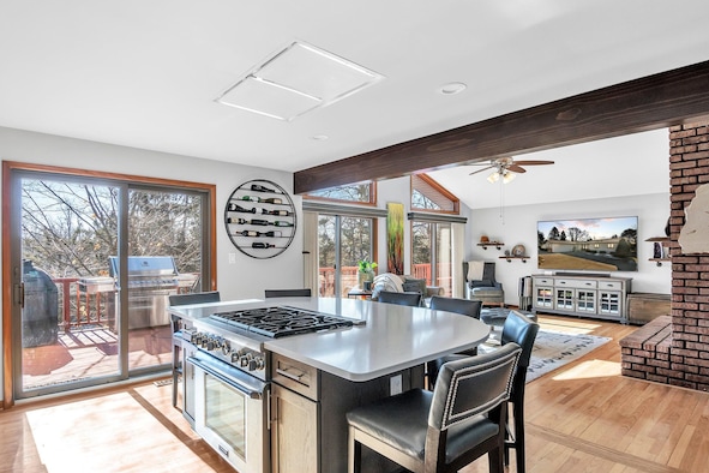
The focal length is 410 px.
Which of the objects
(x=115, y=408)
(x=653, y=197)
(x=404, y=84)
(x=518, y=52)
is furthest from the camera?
(x=653, y=197)

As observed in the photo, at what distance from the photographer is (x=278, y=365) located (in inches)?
74.2

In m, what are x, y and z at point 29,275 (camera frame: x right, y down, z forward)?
(-2.86, 0.34, 3.49)

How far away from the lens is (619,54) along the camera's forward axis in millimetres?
2107

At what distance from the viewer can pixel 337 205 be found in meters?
6.85

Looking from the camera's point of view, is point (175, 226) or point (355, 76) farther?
point (175, 226)

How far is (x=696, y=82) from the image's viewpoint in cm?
224

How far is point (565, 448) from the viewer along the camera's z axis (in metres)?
2.68

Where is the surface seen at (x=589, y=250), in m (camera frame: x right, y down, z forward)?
(4.42, 0.26, 7.79)

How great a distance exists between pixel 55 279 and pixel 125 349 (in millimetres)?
923

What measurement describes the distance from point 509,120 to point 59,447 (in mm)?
3851

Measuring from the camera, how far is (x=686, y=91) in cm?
227

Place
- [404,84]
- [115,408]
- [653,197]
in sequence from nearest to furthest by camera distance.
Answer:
[404,84] → [115,408] → [653,197]

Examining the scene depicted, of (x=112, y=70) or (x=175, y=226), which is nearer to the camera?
(x=112, y=70)

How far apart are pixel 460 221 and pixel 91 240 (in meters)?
7.31

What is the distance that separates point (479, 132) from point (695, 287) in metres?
2.50

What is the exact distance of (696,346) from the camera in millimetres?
3743

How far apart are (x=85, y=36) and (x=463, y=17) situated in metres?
1.74

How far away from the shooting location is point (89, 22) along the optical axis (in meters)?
1.77

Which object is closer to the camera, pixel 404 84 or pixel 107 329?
pixel 404 84

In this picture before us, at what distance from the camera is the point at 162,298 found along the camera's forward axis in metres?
4.25

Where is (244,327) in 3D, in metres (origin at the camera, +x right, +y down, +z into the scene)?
(-0.60, 0.49, 2.18)

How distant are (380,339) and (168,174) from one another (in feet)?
10.6
